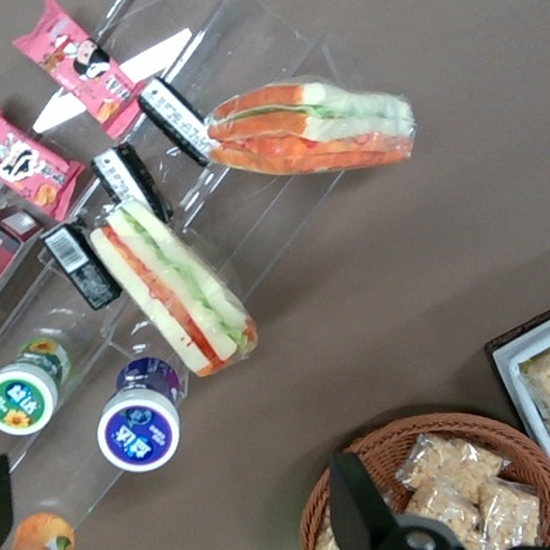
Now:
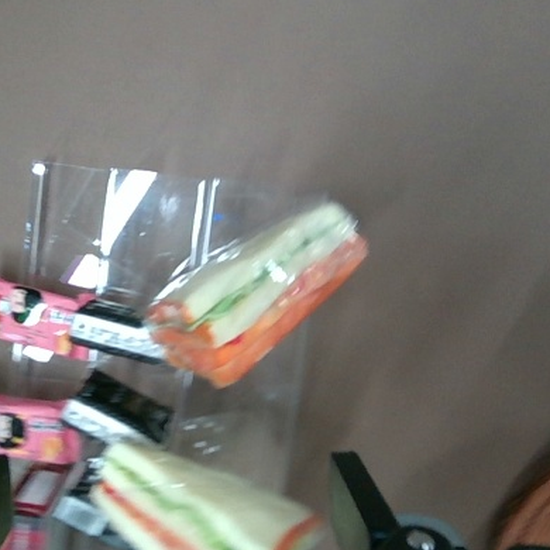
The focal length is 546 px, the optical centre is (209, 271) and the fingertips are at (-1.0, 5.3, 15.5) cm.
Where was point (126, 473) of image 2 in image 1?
[133, 226]
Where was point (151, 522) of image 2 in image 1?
[143, 268]
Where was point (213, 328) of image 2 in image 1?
[307, 120]
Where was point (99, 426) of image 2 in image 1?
[121, 183]
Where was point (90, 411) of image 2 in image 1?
[121, 166]
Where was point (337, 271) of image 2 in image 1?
[390, 151]
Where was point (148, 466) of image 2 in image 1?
[159, 226]
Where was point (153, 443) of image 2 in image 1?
[159, 219]
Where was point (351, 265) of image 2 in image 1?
[398, 155]
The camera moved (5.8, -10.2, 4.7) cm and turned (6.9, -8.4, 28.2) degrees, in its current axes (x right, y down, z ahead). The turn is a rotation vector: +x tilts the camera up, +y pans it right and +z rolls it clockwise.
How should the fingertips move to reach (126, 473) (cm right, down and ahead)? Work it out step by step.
Match in image 1: (133, 226)
Lens distortion: small
Corrected for the turn = (133, 226) rotated by (-6.9, 8.4, -28.2) degrees = (214, 311)
Parallax in y = 311 - 473 = -162 px
Pixels from centre = 311 - 271 = 40 px
Depth = (focal length · move down - pixels from centre · move ahead) / parallax = (546 · (-10.2) - 40 · 4.7) / (-162) = (-5569.2 - 188) / (-162) = -5757.2 / (-162) = 35.5 cm
Right of the camera = (x - centre x) · depth / focal length = (126 - 209) · 35.5 / 546 = -5.4 cm
Down from the camera = (y - centre y) · depth / focal length = (473 - 271) · 35.5 / 546 = 13.1 cm
From the fingertips = (right, down, depth) - fingertips = (-5.4, 13.1, 35.5) - (-1.0, 5.3, 15.5) = (-4.4, 7.8, 20.0) cm
Is that point where the fingertips would close? no
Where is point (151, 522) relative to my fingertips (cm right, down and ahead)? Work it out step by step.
Match in image 1: (143, 268)
Lens distortion: small
Corrected for the turn = (143, 268) rotated by (-6.9, 8.4, -28.2) degrees = (242, 344)
Parallax in y = 344 - 522 = -178 px
Pixels from centre = 344 - 271 = 73 px
Depth = (focal length · move down - pixels from centre · move ahead) / parallax = (546 · (-10.2) - 73 · 4.7) / (-178) = (-5569.2 - 343.1) / (-178) = -5912.3 / (-178) = 33.2 cm
Right of the camera = (x - centre x) · depth / focal length = (151 - 209) · 33.2 / 546 = -3.5 cm
Down from the camera = (y - centre y) · depth / focal length = (522 - 271) · 33.2 / 546 = 15.3 cm
From the fingertips = (right, down, depth) - fingertips = (-3.5, 15.3, 33.2) - (-1.0, 5.3, 15.5) = (-2.5, 10.0, 17.7) cm
Is that point where the fingertips would close? no
